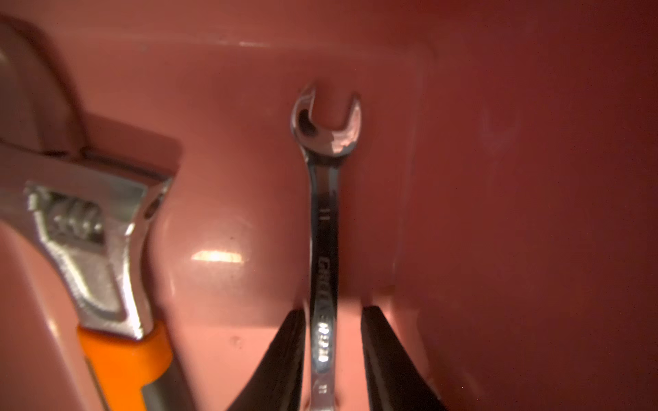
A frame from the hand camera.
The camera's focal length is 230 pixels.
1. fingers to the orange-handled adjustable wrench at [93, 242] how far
About 86 millimeters.
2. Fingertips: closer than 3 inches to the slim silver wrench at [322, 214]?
Yes.
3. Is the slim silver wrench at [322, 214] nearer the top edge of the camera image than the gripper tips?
Yes.
